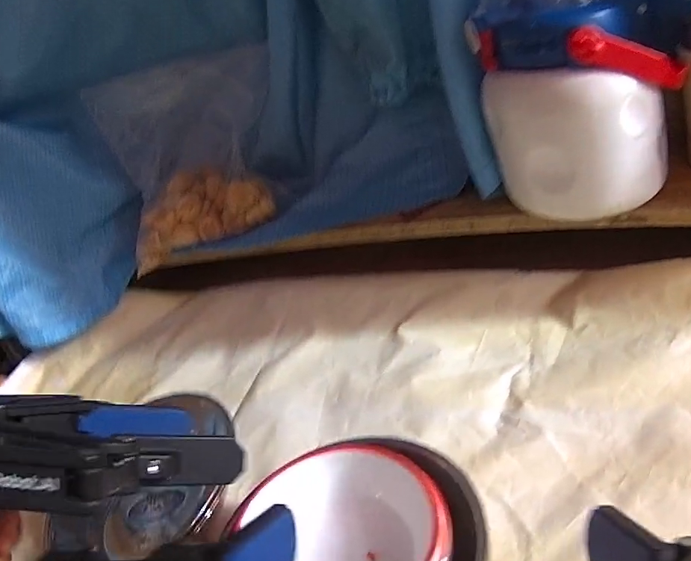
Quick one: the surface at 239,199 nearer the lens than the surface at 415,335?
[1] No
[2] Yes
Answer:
[1] No
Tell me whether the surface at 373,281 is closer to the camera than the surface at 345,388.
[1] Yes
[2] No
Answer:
[2] No
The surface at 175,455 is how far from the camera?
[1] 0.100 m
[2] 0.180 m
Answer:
[2] 0.180 m
